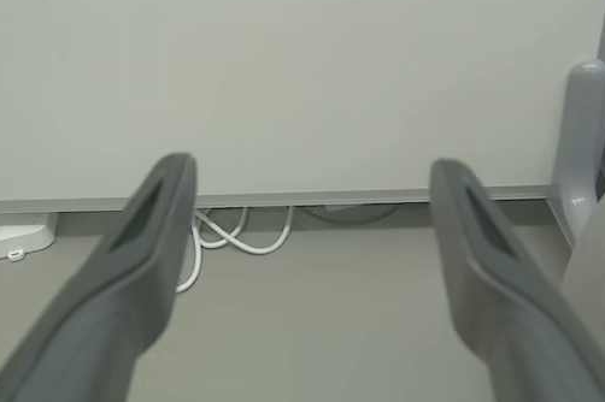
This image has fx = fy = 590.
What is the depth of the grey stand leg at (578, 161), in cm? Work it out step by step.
Real size ~ 19.7 cm
Edges: (566, 238), (594, 61)
Size in pixels = sqrt((594 - 566)**2 + (238 - 61)**2) = 179 px
Depth = focal length * real size / size in pixels = 590 * 19.7 / 179 = 64.9 cm
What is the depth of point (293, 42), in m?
0.61
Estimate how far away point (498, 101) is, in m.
0.63
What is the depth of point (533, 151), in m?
0.67
